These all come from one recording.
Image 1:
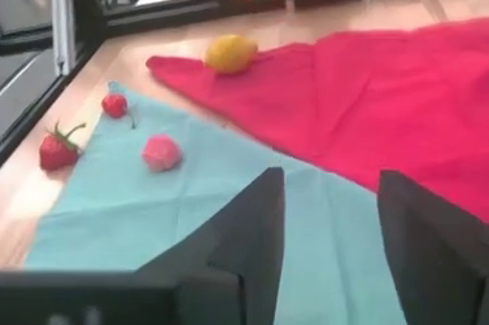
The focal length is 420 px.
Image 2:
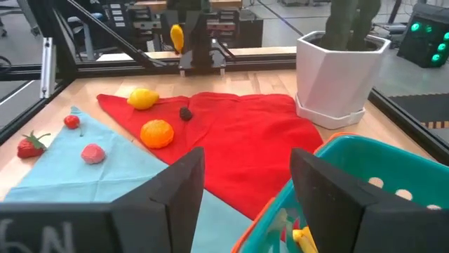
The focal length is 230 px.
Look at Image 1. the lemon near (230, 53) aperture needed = 2.1 inches
